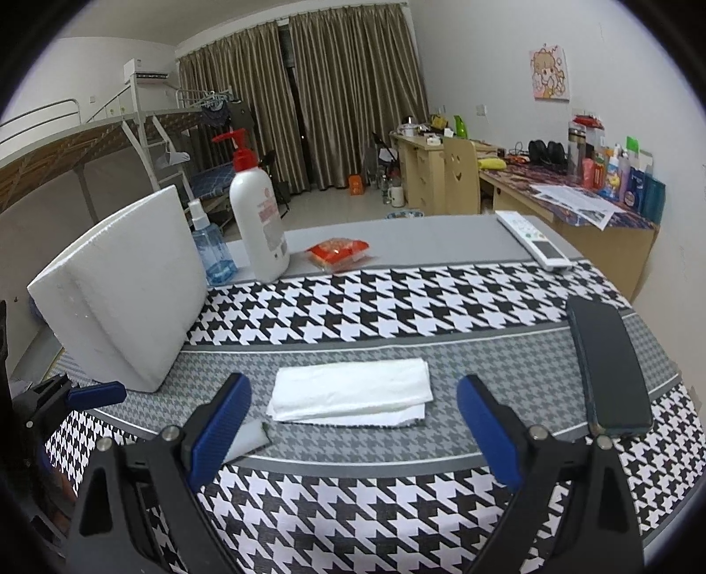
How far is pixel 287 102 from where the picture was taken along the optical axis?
2.802 metres

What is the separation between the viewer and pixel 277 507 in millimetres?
130

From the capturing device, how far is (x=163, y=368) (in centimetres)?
22.3

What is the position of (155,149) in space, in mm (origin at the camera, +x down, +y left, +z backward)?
(-1157, 1510, -1408)

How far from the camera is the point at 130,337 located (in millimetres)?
182

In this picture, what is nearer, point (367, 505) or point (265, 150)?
point (367, 505)

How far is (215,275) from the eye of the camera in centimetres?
35.1

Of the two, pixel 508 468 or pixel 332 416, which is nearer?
pixel 508 468

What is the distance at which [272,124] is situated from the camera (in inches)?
116.60

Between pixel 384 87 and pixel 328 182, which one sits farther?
pixel 328 182

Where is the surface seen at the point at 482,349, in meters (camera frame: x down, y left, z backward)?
(0.042, -0.111, -0.212)

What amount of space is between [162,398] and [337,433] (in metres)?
0.180

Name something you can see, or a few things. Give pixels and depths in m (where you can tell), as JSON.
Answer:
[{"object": "pump bottle", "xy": [257, 229], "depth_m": 0.297}, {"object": "white foam box", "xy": [119, 291]}, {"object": "folded white cloth", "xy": [353, 388], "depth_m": 0.182}]

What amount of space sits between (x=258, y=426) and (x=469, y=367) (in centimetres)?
16.9

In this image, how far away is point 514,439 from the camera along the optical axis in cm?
6.4

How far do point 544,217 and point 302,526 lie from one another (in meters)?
0.690

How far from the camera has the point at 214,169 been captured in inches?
115.79

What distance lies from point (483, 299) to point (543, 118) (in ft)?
4.619
